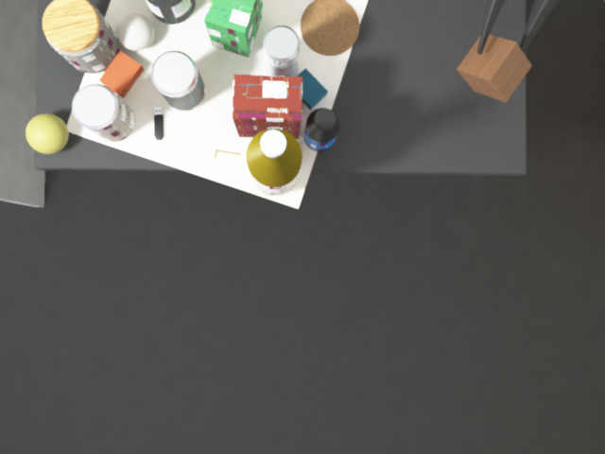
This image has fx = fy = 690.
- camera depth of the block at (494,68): 0.948 meters
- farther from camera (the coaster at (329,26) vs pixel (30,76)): pixel (30,76)
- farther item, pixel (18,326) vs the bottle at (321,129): pixel (18,326)
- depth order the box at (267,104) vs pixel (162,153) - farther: pixel (162,153)
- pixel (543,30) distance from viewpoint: 1.981 meters
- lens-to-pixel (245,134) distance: 1.081 meters
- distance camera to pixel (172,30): 1.111 meters
